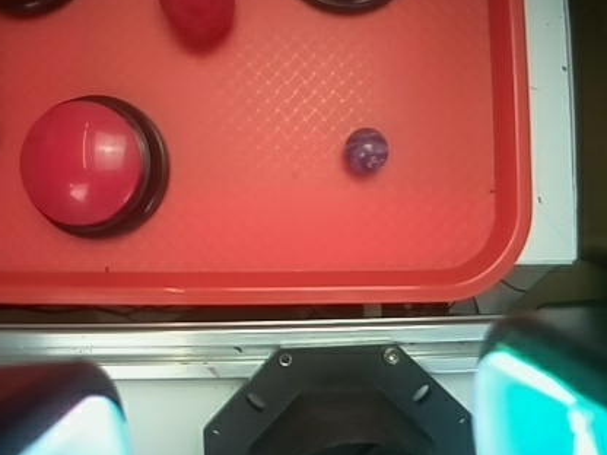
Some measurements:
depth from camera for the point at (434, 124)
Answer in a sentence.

The estimated depth of the point at (434, 124) from the camera is 0.31 m.

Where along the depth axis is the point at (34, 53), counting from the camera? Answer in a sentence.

The range from the camera to the point at (34, 53) is 0.30 m.

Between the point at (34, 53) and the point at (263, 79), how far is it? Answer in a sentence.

The distance of the point at (263, 79) from the point at (34, 53) is about 0.15 m.

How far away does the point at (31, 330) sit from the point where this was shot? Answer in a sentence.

The range from the camera to the point at (31, 330) is 0.29 m.

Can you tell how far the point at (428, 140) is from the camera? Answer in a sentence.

Looking through the camera, the point at (428, 140) is about 0.31 m away.

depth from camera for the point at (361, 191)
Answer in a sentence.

The range from the camera to the point at (361, 191) is 0.30 m.

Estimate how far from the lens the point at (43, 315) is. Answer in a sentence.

The distance from the camera to the point at (43, 315) is 0.30 m.

